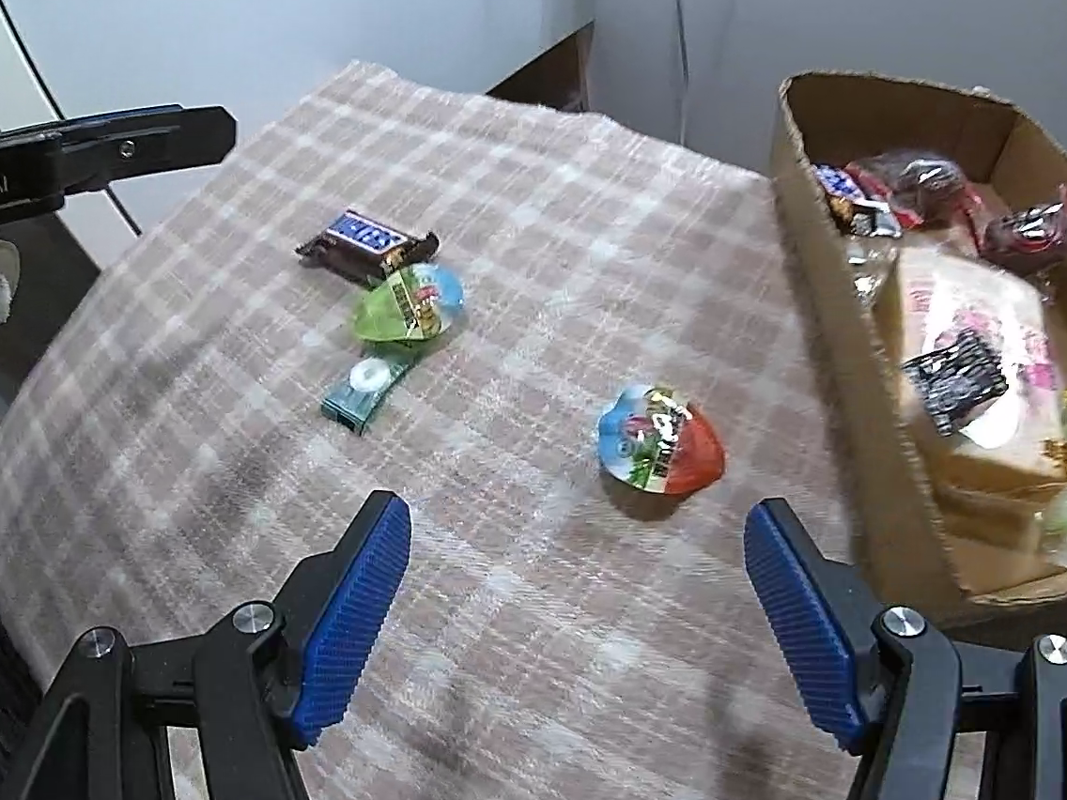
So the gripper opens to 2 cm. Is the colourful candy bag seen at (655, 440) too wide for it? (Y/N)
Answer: Y
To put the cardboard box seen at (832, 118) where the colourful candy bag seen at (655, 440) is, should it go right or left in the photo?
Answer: left
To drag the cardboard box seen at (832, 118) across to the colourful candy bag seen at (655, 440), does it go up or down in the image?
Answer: down
